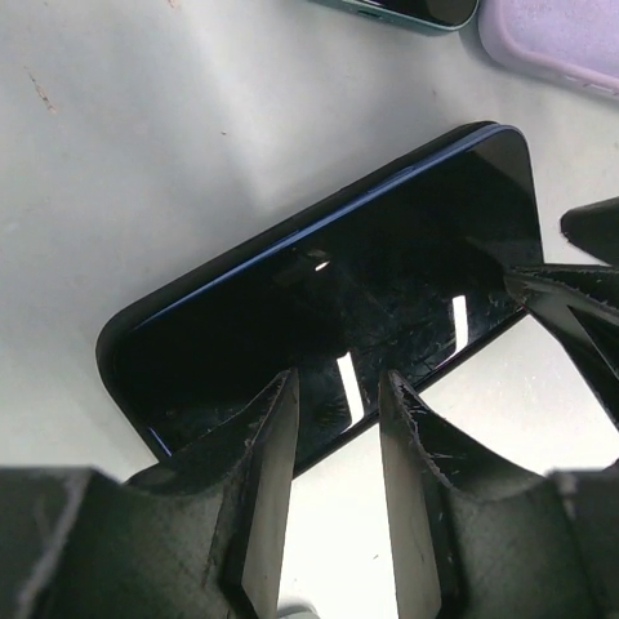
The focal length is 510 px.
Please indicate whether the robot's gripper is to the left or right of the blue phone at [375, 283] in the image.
left
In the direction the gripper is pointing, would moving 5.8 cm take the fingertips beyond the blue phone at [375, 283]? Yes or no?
yes
